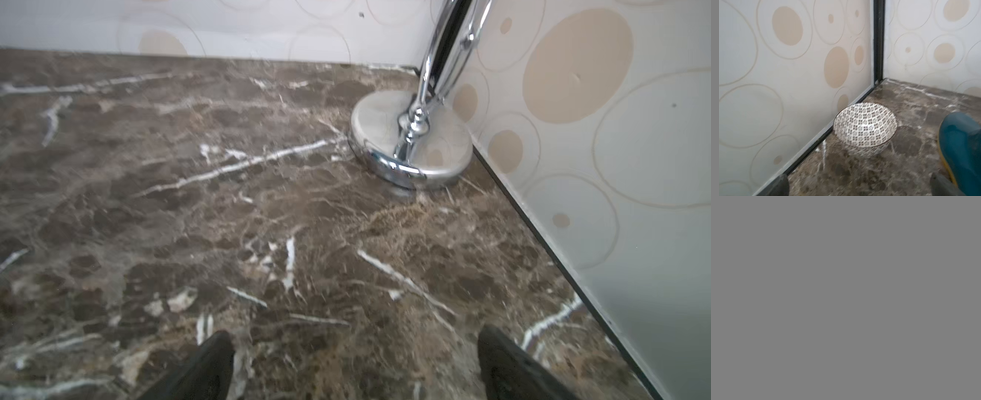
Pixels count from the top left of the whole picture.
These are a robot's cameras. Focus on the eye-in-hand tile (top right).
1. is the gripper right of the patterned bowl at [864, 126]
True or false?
False.
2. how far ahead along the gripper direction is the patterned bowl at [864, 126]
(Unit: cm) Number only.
19.5
